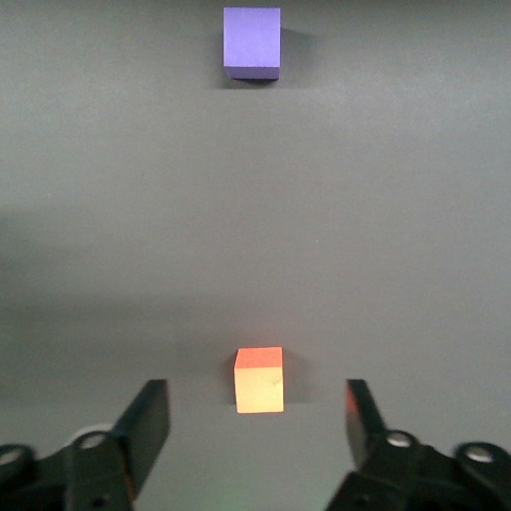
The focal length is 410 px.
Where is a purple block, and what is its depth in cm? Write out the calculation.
Location: (251, 43)
Opposite edges: (223, 43), (280, 43)
Size in the image = 280 - 223 = 57 px
True size ~ 6.2 cm
Depth = focal length * true size / size in the image = 410 * 6.2 / 57 = 44.6 cm
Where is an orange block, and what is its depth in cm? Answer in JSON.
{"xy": [259, 380], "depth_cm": 52.1}
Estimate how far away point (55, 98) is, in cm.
51.3
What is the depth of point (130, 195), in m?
0.54
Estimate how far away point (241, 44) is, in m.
0.44
